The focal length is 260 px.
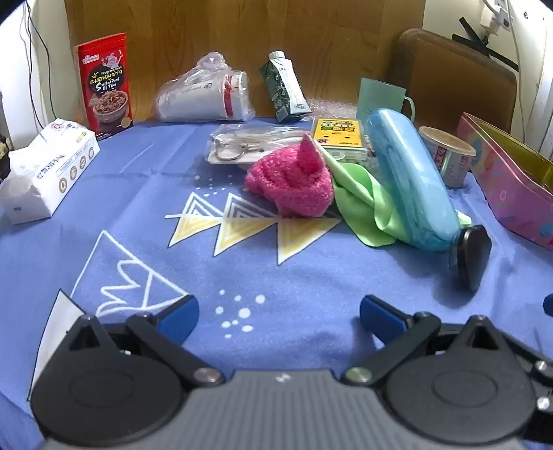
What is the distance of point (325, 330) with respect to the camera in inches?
5.55

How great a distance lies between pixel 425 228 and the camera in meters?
0.171

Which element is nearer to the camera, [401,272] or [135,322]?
[135,322]

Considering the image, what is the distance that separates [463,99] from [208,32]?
1.749 feet

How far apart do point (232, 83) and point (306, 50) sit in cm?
16.8

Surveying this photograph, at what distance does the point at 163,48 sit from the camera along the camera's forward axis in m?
0.371

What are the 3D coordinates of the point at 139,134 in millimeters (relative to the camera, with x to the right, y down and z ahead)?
(-233, -168, 347)

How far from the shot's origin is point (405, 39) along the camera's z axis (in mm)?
338

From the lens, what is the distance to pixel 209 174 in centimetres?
25.6

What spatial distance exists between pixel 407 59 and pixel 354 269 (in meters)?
0.448

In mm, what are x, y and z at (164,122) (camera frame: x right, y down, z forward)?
(-209, -204, 386)

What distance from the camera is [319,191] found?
17.8 centimetres

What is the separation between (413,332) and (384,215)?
0.435ft

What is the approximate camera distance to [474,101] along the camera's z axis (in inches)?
15.09

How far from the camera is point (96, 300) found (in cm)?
13.6

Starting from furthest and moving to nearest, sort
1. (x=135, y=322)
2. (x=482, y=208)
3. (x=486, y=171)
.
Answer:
1. (x=486, y=171)
2. (x=482, y=208)
3. (x=135, y=322)

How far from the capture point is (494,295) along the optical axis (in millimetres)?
153

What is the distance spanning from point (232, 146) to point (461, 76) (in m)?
0.497

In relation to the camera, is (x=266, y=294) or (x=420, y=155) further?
(x=420, y=155)

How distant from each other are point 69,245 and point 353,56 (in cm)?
52.7

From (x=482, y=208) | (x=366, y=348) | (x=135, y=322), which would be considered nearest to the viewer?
(x=135, y=322)

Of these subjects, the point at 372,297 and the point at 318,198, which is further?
the point at 318,198

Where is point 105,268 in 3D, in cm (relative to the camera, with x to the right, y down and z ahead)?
(-13.0, 2.2, 15.6)
